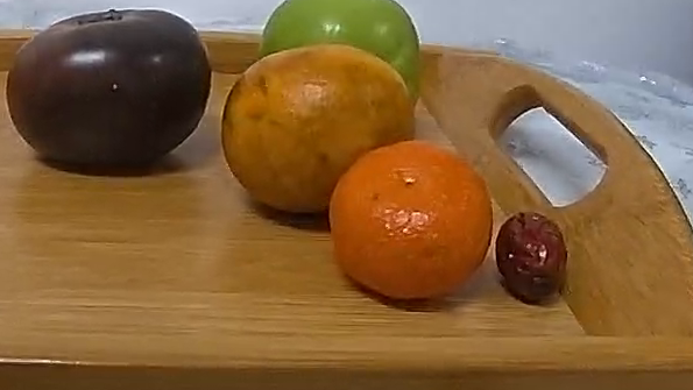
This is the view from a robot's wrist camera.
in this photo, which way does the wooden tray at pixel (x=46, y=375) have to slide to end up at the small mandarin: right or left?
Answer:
Right.
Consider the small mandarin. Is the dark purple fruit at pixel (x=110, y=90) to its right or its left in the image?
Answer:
Left.
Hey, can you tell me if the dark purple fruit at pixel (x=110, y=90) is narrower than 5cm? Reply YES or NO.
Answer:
NO.
